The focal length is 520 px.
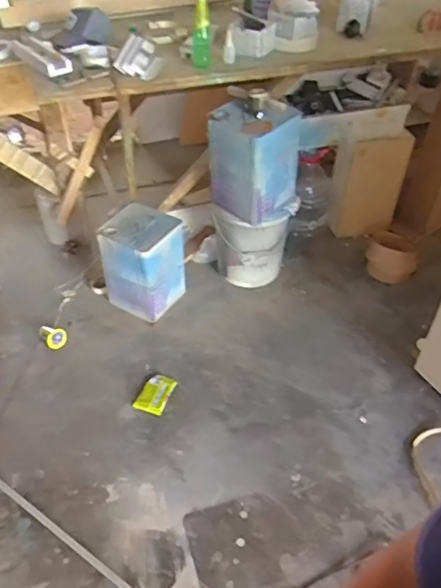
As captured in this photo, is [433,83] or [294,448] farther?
[433,83]

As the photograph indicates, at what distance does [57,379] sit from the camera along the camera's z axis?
5.617 feet

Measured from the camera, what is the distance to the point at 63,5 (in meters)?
1.910

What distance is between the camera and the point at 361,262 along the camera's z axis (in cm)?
226.0

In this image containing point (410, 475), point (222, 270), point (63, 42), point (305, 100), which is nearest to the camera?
point (410, 475)

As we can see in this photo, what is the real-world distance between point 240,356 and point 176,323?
0.957 ft

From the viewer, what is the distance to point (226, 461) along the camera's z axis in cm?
155.6

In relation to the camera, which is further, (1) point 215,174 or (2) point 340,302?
(2) point 340,302

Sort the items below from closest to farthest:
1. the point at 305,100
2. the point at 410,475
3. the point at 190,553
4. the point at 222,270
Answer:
the point at 190,553, the point at 410,475, the point at 305,100, the point at 222,270

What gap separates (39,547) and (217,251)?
1215mm

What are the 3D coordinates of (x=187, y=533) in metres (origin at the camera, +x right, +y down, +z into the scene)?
(-0.090, 0.644, 1.396)

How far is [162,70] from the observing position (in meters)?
1.570

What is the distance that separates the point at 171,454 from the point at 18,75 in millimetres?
1380

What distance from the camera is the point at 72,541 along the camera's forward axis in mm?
1366

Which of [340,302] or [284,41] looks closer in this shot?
[284,41]

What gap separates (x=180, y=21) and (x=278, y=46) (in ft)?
1.471

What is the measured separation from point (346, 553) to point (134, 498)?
58.3 centimetres

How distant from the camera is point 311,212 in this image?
2.101 meters

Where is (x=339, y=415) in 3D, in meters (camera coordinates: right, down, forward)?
(0.380, 0.388, 1.666)

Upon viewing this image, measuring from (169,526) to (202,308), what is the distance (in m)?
0.841

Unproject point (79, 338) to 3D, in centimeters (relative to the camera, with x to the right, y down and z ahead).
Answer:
(-50.2, 15.8, 182.4)

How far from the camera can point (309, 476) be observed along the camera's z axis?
1.500 m

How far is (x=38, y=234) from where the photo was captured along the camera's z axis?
7.165ft
